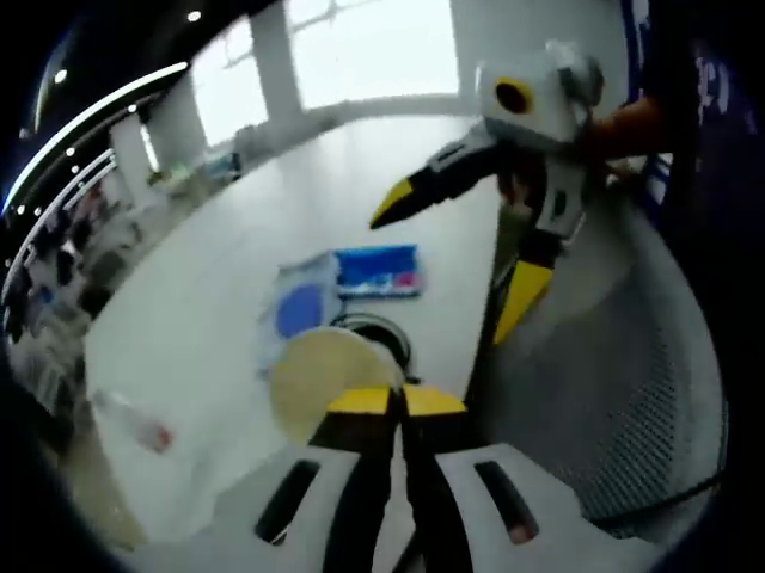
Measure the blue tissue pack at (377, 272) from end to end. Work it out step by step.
True size ≈ 12.3 cm
Edges: (338, 274), (418, 270)
Size in the image = √((418 − 338)² + (274 − 270)²) = 80 px
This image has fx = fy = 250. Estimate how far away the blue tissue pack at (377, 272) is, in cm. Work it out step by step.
Depth = focal length × true size / size in the image = 250 × 12.3 / 80 = 38.4 cm
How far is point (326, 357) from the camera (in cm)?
12.3
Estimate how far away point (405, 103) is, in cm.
202.4
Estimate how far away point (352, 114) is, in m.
2.26
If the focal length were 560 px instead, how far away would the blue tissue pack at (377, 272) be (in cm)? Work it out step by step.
Depth = focal length × true size / size in the image = 560 × 12.3 / 80 = 86.1 cm
